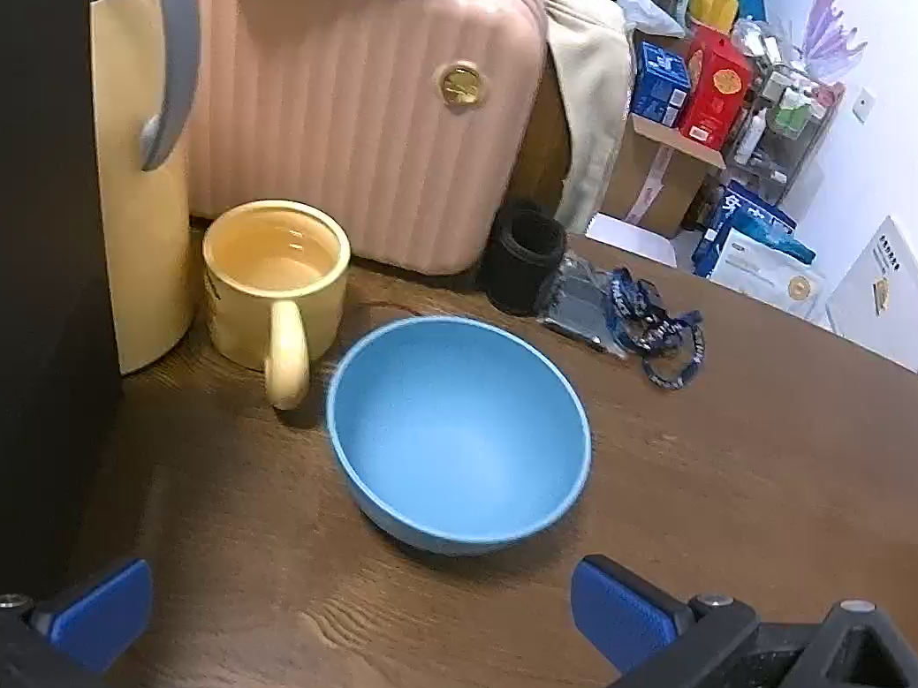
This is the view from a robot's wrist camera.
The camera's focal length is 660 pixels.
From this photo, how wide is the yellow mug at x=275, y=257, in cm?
Roughly 9.0 cm.
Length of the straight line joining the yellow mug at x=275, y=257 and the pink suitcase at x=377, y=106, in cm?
Roughly 13.2 cm.
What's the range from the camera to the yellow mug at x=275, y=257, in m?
Roughly 0.472 m.
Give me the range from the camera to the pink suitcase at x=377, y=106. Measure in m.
Roughly 0.416 m.
